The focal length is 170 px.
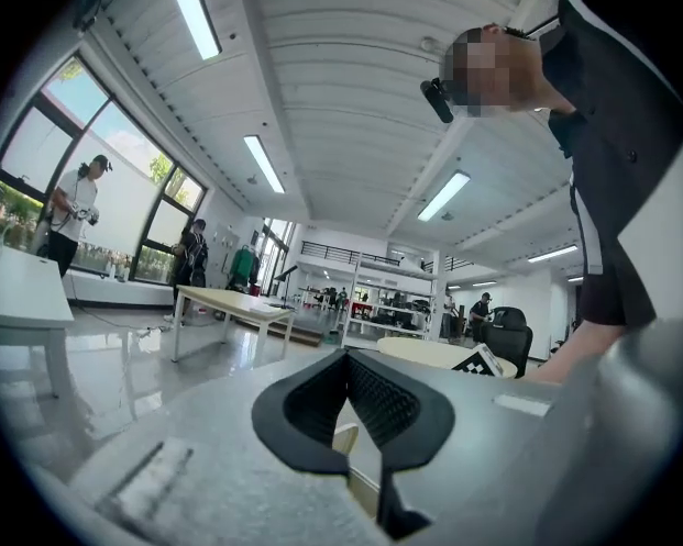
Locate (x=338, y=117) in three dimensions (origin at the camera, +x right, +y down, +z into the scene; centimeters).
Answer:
(-3.8, -168.2, 138.6)

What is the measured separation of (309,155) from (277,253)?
3432mm

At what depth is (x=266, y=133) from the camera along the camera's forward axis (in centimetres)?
168.8

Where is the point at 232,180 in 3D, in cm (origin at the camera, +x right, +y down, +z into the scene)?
(-230.9, -194.7, 287.6)

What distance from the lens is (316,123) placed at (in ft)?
4.943

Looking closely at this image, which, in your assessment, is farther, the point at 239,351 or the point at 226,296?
the point at 239,351

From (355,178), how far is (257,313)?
2320 millimetres

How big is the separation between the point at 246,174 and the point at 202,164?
0.842m

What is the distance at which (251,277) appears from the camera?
174.78 inches

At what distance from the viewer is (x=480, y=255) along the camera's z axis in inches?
143.02

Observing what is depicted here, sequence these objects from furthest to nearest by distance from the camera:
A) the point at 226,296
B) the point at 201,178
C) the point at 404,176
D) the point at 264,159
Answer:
the point at 201,178
the point at 404,176
the point at 264,159
the point at 226,296

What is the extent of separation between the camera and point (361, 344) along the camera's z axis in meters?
3.017

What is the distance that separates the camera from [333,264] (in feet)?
16.238

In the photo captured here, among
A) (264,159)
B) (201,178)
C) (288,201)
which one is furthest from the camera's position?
(288,201)

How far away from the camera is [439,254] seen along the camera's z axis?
12.048 ft

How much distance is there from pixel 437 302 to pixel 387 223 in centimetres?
204.8

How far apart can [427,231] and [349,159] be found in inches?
95.97

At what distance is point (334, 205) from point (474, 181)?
2.535 metres

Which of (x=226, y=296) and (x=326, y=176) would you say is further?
(x=326, y=176)

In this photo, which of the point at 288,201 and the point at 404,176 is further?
the point at 288,201

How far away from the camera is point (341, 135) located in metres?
1.633

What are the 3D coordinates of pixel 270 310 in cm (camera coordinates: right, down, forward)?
(-63.3, 33.4, 139.5)

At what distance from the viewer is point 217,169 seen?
8.093 feet
